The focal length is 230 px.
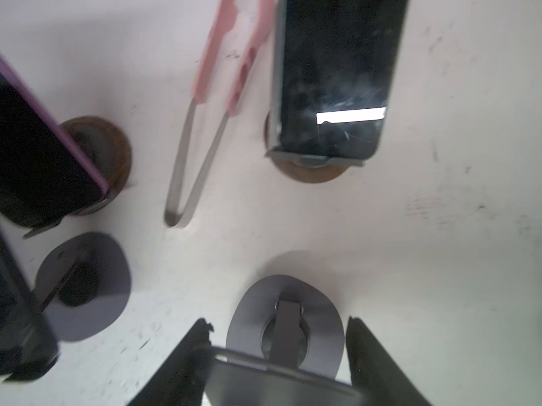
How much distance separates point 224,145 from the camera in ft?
0.740

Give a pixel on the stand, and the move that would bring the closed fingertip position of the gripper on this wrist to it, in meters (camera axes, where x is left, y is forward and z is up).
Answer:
(322,316), offset (-0.034, 0.069, -0.027)

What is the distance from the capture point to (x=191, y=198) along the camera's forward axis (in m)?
0.217

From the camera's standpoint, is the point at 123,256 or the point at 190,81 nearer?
the point at 123,256

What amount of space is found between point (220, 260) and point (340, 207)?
117mm

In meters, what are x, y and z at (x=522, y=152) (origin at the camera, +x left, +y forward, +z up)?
(-0.240, 0.207, 0.045)

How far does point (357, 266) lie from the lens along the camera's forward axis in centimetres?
19.7

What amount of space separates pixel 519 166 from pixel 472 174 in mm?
46

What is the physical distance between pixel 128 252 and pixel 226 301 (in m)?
0.098

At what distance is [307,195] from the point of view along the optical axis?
0.695ft

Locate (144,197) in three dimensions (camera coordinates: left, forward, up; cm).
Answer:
(11.9, 22.1, 0.5)

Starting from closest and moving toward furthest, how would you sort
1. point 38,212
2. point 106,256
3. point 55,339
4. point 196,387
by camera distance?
point 196,387, point 55,339, point 38,212, point 106,256

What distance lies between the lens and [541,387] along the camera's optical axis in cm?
17.2

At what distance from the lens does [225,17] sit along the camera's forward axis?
23.2 centimetres

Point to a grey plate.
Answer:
[273,383]

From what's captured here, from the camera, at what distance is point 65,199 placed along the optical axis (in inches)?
7.27

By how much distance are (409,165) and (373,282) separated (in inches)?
4.22

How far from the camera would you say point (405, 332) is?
0.186 metres

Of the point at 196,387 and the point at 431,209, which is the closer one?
the point at 196,387
